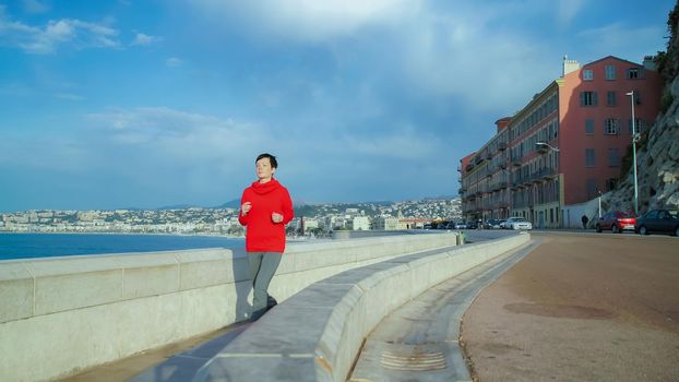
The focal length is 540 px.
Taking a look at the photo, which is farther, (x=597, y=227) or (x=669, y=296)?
(x=597, y=227)

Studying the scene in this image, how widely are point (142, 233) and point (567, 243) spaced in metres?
25.8

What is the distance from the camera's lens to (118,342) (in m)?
4.80

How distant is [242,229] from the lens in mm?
44344

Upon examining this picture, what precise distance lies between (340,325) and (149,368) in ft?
5.74

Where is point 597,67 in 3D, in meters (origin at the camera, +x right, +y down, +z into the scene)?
(29.37, -14.10, 61.75)

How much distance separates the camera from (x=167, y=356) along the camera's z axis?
16.3ft

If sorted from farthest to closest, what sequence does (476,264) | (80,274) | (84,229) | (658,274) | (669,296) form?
1. (84,229)
2. (476,264)
3. (658,274)
4. (669,296)
5. (80,274)

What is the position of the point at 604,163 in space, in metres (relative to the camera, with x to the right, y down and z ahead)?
(29.95, -3.15, 61.41)

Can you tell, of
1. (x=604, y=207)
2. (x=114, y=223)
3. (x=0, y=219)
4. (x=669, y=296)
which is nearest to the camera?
(x=669, y=296)

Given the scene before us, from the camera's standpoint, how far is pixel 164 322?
17.6ft

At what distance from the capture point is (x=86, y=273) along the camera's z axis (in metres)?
4.46

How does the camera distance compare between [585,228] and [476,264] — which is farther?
[585,228]

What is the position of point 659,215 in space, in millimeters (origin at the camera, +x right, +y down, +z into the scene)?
(17966, 1377, 30438)

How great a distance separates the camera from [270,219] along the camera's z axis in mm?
5492

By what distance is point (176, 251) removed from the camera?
5.96m

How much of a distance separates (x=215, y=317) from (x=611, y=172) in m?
64.0

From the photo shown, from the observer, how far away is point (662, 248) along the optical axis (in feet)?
63.7

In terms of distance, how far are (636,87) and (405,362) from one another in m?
67.0

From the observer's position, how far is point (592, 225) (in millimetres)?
53094

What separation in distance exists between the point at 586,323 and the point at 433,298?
2.36 metres

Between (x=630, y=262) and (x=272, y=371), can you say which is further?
(x=630, y=262)

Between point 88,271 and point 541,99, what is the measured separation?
72127 millimetres
